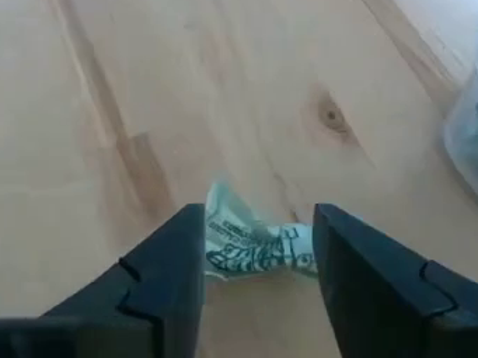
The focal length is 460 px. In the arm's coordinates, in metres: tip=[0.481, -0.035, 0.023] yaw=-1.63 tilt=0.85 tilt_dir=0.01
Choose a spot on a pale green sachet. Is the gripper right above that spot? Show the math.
Pale green sachet: pixel (254, 249)
Spot straight below the gripper: (267, 253)
Error right in the picture ~ -0.003 m
Error up in the picture ~ 0.002 m
Picture right, in the arm's axes = (cos(yaw), sin(yaw)) = (cos(-1.63), sin(-1.63)) = (-0.059, -0.998)
Picture up, in the arm's axes = (-sin(yaw), cos(yaw)) = (0.998, -0.059)
Move = error right * picture right + error up * picture up = -0.003 * (-0.059, -0.998) + 0.002 * (0.998, -0.059) = (0.002, 0.003) m
New position = tip + move = (0.481, -0.035) + (0.002, 0.003) = (0.483, -0.032) m
Length of the move = sqrt(0.002**2 + 0.003**2) = 0.004 m
Lined up (within 0.02 m)? 0.004 < 0.02, so yes
